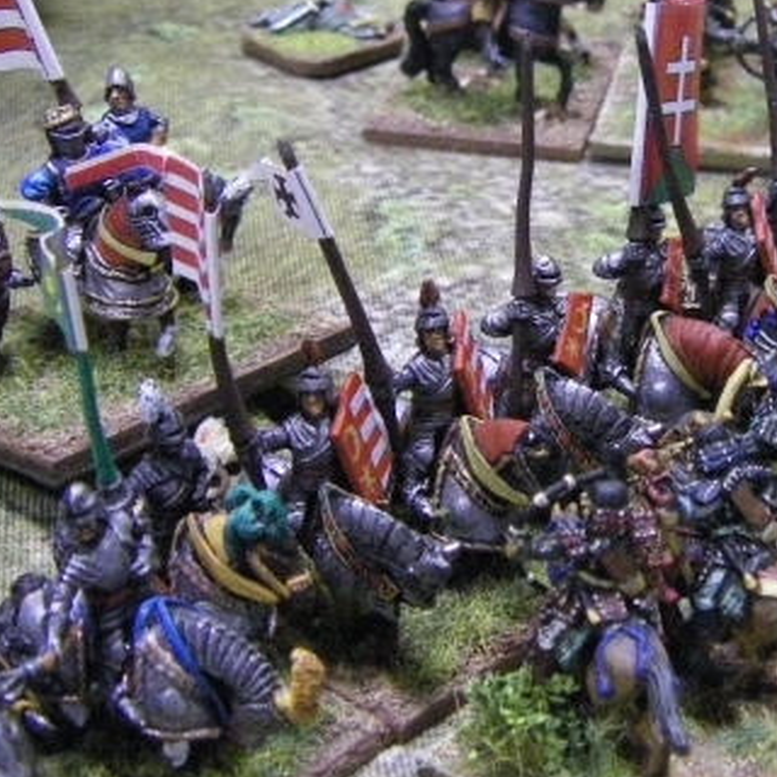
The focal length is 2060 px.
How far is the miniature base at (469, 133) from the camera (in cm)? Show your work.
Edge pixels: (362, 130), (617, 63)
Real size ≈ 4.2 cm
Size in the image = √((617 - 362)² + (130 - 63)²) = 264 px
Depth = focal length · real size / size in the image = 2060 · 4.2 / 264 = 32.8 cm
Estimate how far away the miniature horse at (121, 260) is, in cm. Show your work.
Edge pixels: (134, 182), (158, 358)
Real size ≈ 2.2 cm
Size in the image = √((158 - 134)² + (358 - 182)²) = 178 px
Depth = focal length · real size / size in the image = 2060 · 2.2 / 178 = 25.5 cm
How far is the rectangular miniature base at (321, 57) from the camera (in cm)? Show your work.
Edge pixels: (241, 49), (401, 50)
Real size ≈ 2.8 cm
Size in the image = √((401 - 241)² + (50 - 49)²) = 160 px
Depth = focal length · real size / size in the image = 2060 · 2.8 / 160 = 36.0 cm
